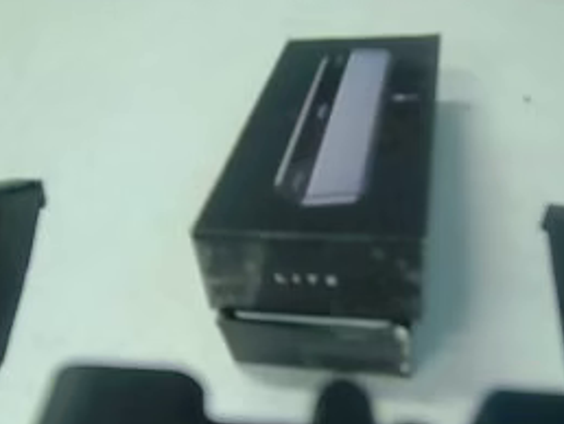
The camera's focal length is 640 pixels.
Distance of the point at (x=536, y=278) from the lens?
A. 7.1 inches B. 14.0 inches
A
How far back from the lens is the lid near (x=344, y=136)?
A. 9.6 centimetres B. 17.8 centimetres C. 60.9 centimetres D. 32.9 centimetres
B
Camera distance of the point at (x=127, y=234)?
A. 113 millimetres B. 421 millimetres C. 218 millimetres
C
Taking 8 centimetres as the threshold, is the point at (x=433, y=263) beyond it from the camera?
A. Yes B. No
A
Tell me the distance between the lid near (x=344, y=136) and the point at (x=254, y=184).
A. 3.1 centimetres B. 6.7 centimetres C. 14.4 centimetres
A
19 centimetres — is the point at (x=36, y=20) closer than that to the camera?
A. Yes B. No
B
